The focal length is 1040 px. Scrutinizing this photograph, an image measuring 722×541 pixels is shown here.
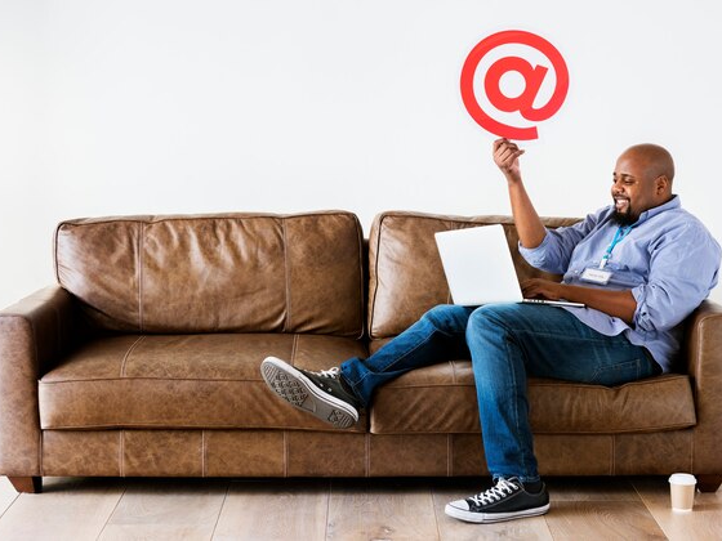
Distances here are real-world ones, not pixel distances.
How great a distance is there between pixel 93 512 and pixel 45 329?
0.57m

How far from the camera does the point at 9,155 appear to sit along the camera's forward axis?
13.2 feet

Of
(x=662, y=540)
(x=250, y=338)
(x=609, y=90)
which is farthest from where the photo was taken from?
(x=609, y=90)

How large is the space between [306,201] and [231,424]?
126 cm

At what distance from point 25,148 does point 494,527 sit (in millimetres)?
2365

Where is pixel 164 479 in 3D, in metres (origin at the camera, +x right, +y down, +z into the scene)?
(-0.60, 0.64, 3.21)

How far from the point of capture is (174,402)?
9.80 ft

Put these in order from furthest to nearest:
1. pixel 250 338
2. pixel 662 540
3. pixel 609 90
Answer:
pixel 609 90, pixel 250 338, pixel 662 540

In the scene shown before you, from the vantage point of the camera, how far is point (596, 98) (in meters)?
4.00

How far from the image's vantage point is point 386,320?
11.4ft

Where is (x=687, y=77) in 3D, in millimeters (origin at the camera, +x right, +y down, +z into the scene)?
(1249, -737, 3982)

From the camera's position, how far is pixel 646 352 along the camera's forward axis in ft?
10.1

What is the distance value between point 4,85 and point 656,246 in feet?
8.19

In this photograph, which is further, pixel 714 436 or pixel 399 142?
pixel 399 142

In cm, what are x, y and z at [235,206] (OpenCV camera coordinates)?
(-49, -25, 404)

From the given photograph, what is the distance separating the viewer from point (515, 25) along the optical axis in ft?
13.0

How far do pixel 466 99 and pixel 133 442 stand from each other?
184 cm

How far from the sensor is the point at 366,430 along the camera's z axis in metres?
3.01

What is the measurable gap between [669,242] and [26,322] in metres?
1.88

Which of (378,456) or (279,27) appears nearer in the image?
(378,456)

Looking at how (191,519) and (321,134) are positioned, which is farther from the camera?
(321,134)

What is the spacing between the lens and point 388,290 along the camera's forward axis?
350 cm

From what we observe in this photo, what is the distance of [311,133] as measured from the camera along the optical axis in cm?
400
